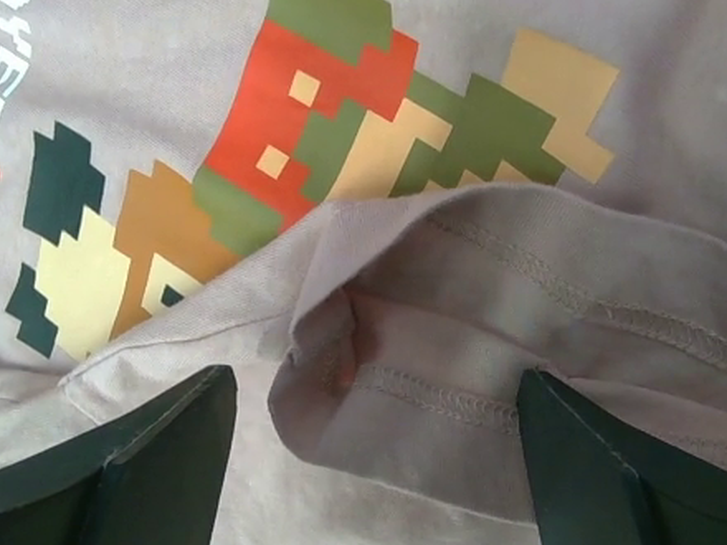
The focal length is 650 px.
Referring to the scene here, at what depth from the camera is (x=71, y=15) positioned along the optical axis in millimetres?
186

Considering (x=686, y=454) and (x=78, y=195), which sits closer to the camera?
(x=686, y=454)

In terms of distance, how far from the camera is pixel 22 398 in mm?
231

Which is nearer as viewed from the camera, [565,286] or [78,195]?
[565,286]

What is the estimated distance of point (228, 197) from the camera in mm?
176

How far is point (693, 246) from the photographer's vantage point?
0.12m

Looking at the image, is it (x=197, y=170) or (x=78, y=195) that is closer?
(x=197, y=170)

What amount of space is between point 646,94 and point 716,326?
47 millimetres

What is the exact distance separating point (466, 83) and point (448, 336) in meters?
0.06

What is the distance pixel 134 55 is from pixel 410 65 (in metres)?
0.08

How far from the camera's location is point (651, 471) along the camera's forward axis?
84 mm

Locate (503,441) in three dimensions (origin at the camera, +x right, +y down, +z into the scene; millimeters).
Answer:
(31, 37, 140)

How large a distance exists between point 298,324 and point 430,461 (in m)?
0.04

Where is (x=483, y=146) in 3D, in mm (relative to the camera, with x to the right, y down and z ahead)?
(26, -27, 141)

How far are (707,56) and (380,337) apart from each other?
0.285 feet

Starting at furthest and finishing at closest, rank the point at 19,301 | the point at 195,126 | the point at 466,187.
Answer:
1. the point at 19,301
2. the point at 195,126
3. the point at 466,187

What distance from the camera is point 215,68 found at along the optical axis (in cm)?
17.0

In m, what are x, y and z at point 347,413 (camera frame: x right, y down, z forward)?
(-0.003, 0.032, 0.143)

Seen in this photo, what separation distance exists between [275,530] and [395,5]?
0.14 metres

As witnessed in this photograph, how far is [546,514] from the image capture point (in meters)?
0.12

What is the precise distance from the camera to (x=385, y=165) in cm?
15.4

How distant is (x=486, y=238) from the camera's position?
13.9 cm

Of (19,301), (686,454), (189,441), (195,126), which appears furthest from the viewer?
(19,301)
